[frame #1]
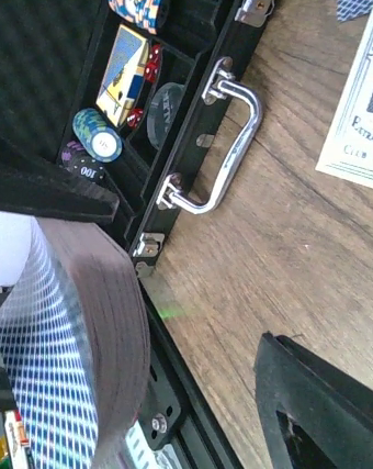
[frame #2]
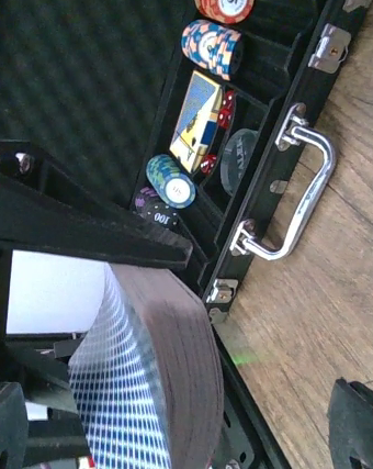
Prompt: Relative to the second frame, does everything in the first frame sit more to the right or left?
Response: left

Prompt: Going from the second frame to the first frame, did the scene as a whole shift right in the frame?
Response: no

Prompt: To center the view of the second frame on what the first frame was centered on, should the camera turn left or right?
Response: right

